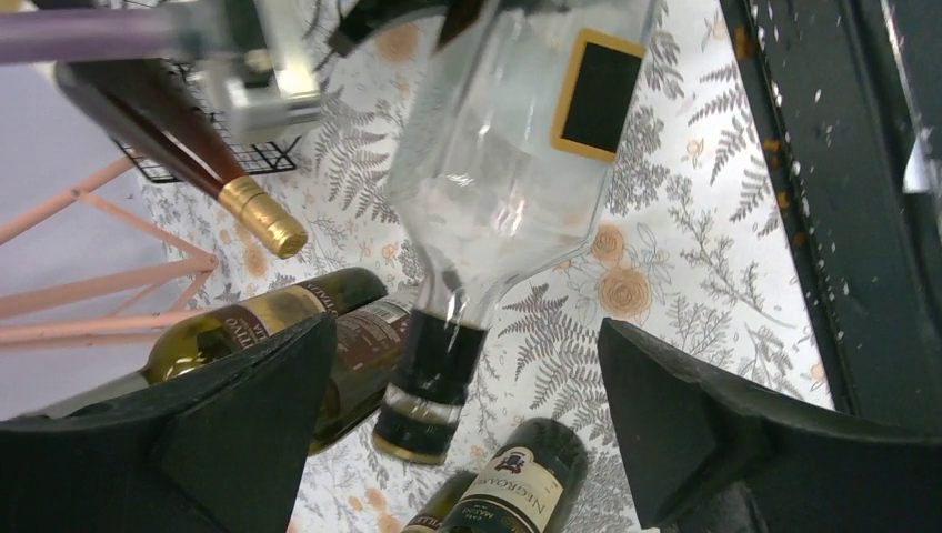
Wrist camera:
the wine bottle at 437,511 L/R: left
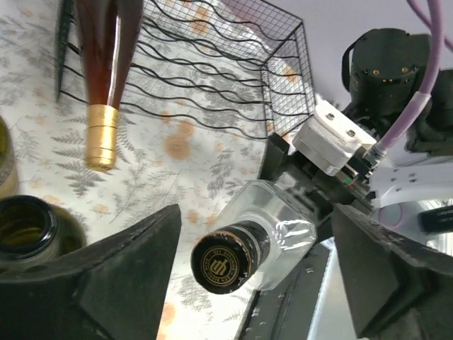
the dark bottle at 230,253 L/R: left
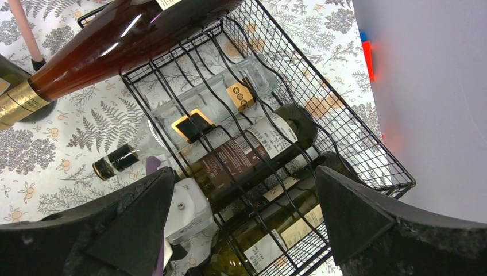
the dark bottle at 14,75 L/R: left
